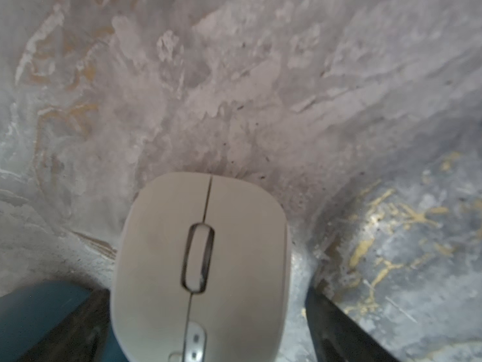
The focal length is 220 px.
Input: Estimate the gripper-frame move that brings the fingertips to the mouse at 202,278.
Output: Move 0.2 centimetres left, 3.3 centimetres up and 1.7 centimetres back.
